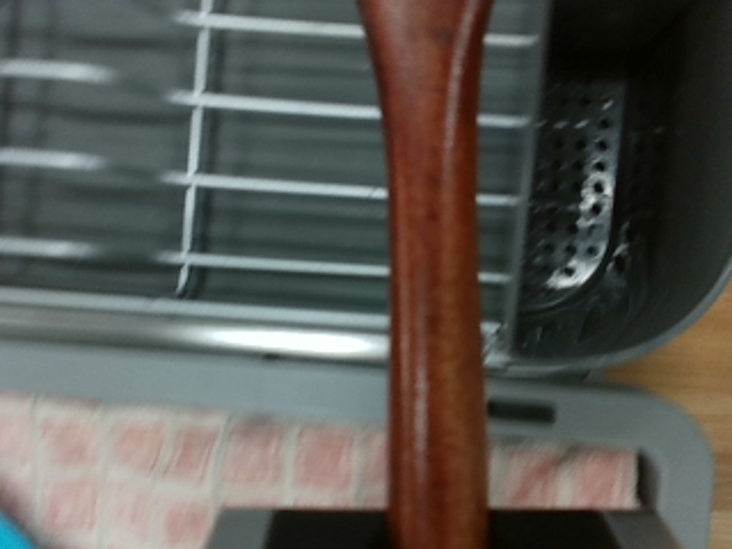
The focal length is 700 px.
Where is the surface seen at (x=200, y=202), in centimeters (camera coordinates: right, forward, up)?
(-7.5, 29.5, 3.0)

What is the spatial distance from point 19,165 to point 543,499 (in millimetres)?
250

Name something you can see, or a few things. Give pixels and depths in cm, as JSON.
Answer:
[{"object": "wooden spoon", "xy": [428, 252], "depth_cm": 8.2}]

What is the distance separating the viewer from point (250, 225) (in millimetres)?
294

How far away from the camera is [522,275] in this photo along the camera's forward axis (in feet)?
0.900

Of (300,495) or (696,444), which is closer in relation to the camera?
(696,444)

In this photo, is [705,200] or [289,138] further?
[289,138]

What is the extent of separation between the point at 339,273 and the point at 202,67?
99 millimetres

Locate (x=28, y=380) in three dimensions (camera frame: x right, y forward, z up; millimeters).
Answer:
(-104, 211, -32)

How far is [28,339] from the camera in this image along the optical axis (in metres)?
0.212

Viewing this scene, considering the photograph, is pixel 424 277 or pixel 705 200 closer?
pixel 424 277

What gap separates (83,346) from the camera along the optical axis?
0.692 feet

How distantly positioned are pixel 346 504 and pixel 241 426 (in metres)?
0.042

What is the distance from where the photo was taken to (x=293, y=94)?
0.294 m

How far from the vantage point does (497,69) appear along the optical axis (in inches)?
10.95

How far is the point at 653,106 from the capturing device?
0.830ft

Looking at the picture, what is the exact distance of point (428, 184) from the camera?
8.3cm

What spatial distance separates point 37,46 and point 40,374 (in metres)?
0.164
